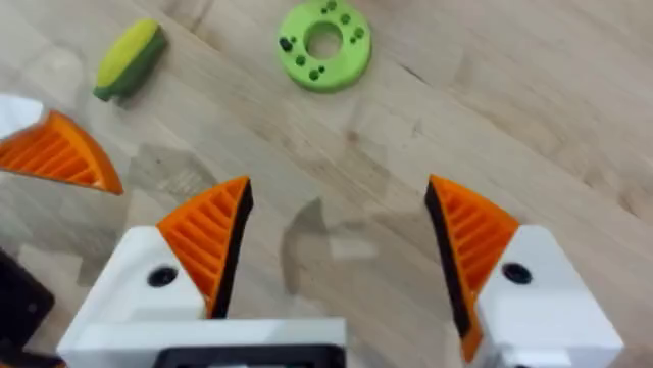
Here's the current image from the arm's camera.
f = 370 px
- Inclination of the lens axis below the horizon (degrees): 83°
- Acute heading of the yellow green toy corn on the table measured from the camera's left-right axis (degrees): 58°
